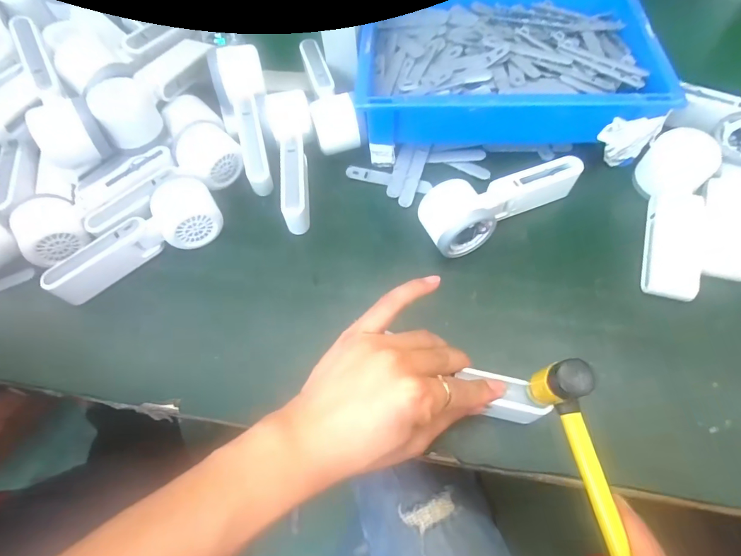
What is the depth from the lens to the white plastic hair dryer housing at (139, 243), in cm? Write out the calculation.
Opposite edges: (40, 285), (214, 199)
Real size parallel to the image plane: about 19.2 cm
Size in pixels = sqrt((214 - 40)^2 + (285 - 199)^2) = 194 px
Focal length: about 430 px
Depth = focal length * real size / size in pixels = 430 * 19.2 / 194 = 42.6 cm
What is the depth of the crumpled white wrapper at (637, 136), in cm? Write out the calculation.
Opposite edges: (614, 166), (668, 113)
Real size parallel to the image plane: about 7.7 cm
Size in pixels = sqrt((668 - 614)^2 + (166 - 113)^2) = 76 px
Depth = focal length * real size / size in pixels = 430 * 7.7 / 76 = 43.6 cm
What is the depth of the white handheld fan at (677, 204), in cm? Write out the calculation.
Opposite edges: (685, 127), (655, 295)
Real size parallel to the image plane: about 16.1 cm
Size in pixels = sqrt((685 - 655)^2 + (295 - 127)^2) = 171 px
Depth = focal length * real size / size in pixels = 430 * 16.1 / 171 = 40.5 cm
